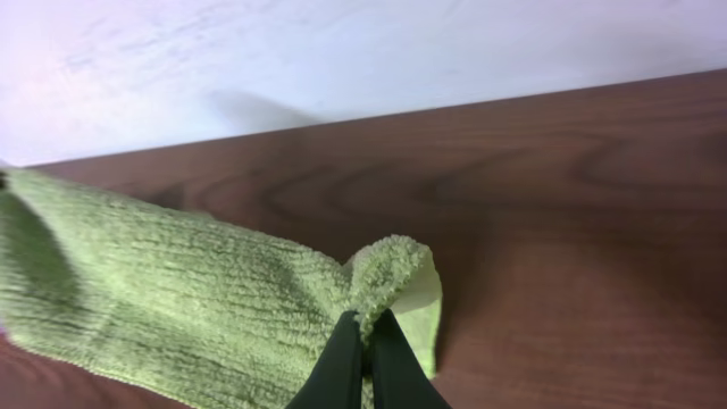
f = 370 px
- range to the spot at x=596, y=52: 0.320 meters
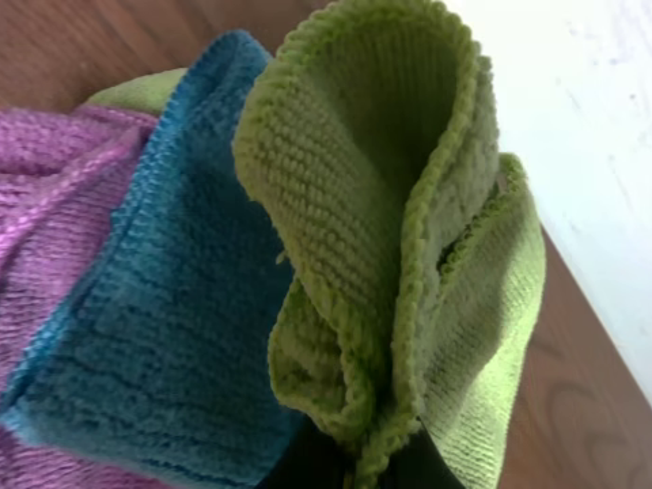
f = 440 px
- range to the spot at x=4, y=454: 0.111 meters
